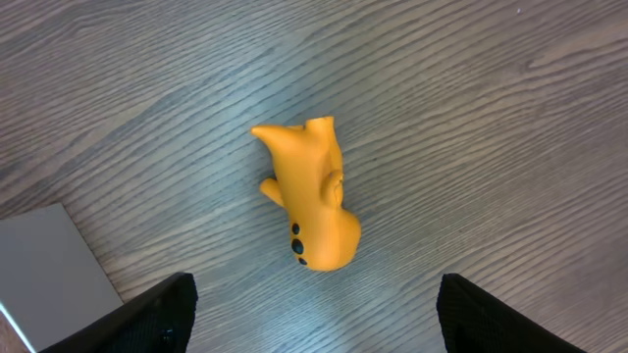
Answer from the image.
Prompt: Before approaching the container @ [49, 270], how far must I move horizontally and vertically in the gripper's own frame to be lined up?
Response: Left by 216 mm and down by 108 mm

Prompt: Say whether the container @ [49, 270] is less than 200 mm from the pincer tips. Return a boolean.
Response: False

